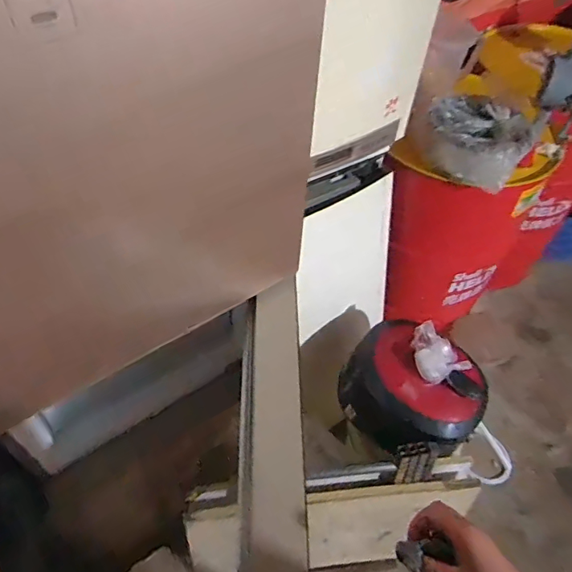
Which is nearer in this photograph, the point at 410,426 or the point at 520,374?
the point at 410,426

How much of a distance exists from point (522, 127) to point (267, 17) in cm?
94.8

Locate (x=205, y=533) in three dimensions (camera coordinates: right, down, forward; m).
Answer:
(-0.187, 0.573, 1.126)

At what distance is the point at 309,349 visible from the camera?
1511mm

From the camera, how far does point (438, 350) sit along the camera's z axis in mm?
1165

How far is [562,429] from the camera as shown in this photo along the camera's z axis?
1757 millimetres

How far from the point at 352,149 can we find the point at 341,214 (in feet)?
0.97

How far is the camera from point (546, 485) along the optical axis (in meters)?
1.71

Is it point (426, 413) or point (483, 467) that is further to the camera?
point (483, 467)

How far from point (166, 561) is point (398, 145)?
122.7 cm

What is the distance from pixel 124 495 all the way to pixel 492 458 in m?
1.21

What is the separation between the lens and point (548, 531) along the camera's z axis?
1.67 m

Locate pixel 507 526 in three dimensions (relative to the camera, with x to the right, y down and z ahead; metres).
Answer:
(0.695, 0.756, 1.529)

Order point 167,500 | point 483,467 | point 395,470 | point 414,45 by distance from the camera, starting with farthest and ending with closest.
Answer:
point 483,467 > point 167,500 > point 395,470 > point 414,45

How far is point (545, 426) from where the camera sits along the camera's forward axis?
5.790 ft

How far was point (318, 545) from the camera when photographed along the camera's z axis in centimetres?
128.5

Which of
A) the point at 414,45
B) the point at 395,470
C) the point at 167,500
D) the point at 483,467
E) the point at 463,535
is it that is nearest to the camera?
the point at 463,535

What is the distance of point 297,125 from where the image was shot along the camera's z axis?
2.084ft

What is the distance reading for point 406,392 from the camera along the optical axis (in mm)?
1155

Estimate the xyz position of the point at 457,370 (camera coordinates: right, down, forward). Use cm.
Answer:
(40.7, 20.1, 115.6)

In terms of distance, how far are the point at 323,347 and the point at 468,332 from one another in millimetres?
650

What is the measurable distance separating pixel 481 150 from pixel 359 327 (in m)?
0.62

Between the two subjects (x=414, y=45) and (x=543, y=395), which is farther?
(x=543, y=395)
